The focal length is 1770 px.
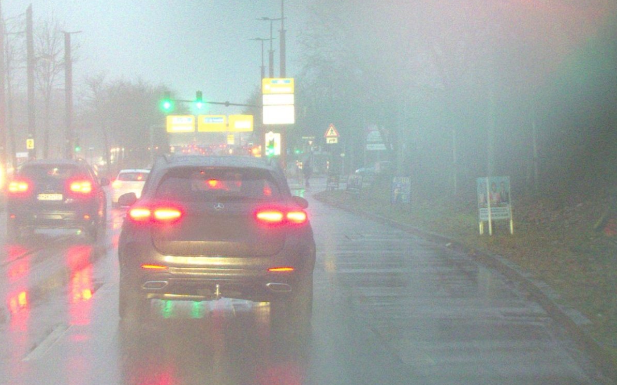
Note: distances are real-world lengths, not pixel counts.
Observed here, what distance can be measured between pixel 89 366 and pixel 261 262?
181 cm

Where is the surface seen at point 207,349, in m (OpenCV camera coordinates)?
(-0.92, 1.41, 16.00)

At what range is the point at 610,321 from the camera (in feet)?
55.1

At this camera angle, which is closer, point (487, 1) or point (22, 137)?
point (487, 1)

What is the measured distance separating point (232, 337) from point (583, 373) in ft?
11.2

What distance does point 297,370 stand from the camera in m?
16.0

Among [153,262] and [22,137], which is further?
[22,137]

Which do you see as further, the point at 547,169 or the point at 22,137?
the point at 22,137

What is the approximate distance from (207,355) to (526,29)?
4321 millimetres

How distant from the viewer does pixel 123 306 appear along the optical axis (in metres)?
15.8

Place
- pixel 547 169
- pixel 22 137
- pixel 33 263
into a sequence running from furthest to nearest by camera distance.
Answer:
1. pixel 22 137
2. pixel 547 169
3. pixel 33 263

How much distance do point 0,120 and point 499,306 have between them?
2428 inches

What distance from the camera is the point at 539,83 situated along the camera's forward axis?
16952 millimetres

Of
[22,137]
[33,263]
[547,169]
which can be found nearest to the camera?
[33,263]

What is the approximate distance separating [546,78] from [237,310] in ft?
12.2

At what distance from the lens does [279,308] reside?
629 inches

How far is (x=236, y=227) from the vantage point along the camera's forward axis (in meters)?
16.0

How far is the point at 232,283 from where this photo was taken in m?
16.0

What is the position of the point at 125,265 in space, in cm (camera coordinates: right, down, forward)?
(-165, 65, 1595)

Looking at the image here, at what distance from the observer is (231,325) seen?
1593 centimetres

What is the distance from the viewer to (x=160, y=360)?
15851 mm

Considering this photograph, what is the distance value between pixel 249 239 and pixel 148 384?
1587 millimetres

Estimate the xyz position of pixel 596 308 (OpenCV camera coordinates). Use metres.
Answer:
(2.73, 1.09, 16.93)
